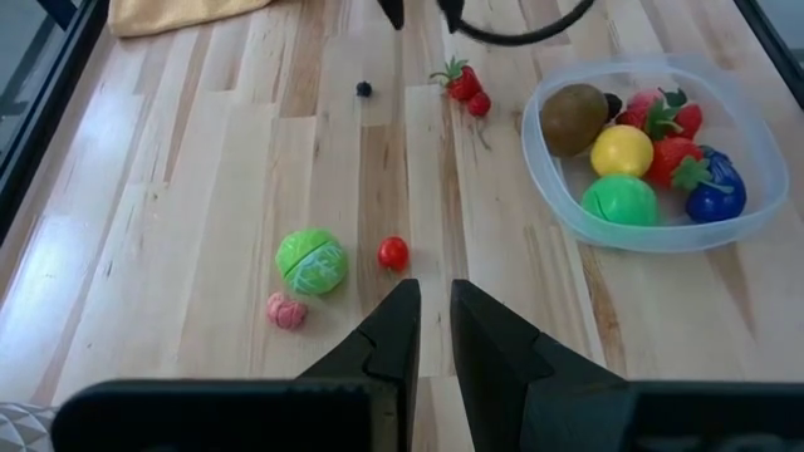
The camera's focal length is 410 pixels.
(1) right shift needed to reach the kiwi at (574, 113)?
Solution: yep
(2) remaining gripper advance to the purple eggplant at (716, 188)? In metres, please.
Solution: 0.188 metres
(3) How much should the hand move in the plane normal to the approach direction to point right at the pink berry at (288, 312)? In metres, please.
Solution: 0.093 metres left and 0.097 metres down
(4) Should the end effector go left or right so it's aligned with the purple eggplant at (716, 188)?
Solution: right
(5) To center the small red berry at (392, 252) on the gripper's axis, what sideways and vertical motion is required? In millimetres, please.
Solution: 20 millimetres left and 63 millimetres down
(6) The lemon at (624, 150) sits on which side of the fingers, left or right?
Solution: right
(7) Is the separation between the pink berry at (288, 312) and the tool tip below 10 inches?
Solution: yep
